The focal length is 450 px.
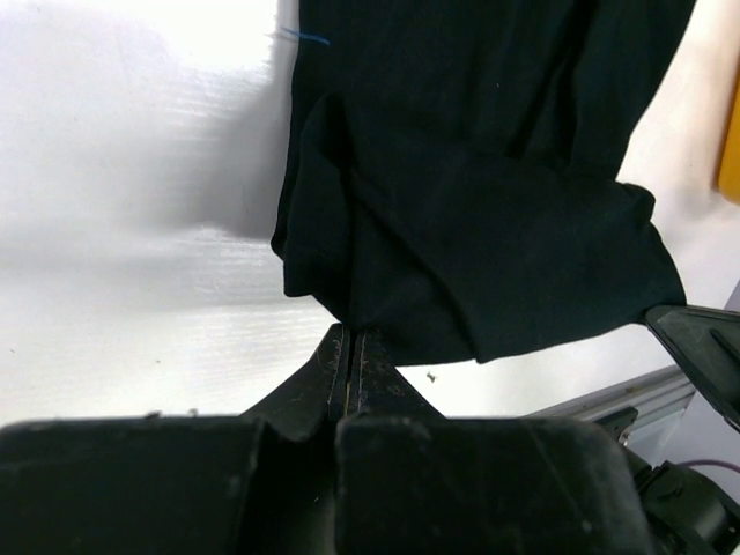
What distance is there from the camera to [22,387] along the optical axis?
0.169 m

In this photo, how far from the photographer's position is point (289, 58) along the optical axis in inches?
6.70

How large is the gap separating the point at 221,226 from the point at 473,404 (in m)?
0.250

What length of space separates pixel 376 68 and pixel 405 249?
3.00 inches

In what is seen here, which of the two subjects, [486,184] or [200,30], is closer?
[200,30]

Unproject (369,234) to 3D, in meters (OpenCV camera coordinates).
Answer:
(-0.002, -0.020, 0.185)

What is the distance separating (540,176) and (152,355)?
0.693ft

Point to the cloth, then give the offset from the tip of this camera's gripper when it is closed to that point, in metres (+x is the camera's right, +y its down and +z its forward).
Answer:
[464,220], offset (0.049, -0.046, 0.064)

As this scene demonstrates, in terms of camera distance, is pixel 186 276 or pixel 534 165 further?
pixel 534 165

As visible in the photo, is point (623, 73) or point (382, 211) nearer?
point (382, 211)

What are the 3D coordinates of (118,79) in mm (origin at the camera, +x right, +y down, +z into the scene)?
(-82, -66, 145)

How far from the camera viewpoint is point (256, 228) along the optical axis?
0.633ft

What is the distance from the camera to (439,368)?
31.1 centimetres

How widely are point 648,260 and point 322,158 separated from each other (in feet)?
0.665

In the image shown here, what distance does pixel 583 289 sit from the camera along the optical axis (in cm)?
24.0

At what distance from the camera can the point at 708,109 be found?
35.7 centimetres

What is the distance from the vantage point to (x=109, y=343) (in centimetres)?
18.0

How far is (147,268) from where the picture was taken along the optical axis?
6.92 inches
